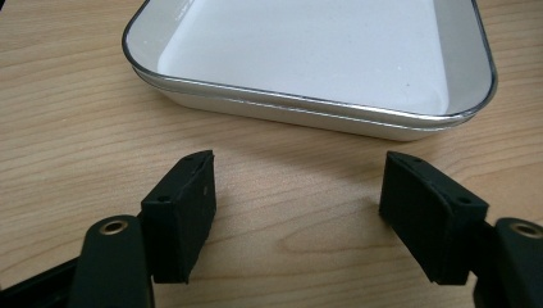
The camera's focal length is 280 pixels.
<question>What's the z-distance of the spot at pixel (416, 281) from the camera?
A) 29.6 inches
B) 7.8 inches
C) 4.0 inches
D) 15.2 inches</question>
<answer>C</answer>
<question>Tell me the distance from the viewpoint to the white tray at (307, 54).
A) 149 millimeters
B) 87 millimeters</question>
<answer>A</answer>
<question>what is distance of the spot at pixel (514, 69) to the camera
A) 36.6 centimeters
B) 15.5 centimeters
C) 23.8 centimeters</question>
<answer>B</answer>
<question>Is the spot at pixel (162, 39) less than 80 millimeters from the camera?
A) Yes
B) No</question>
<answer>B</answer>
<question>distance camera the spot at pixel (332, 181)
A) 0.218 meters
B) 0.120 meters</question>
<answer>B</answer>
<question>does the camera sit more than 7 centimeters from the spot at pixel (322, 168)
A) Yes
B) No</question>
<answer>A</answer>
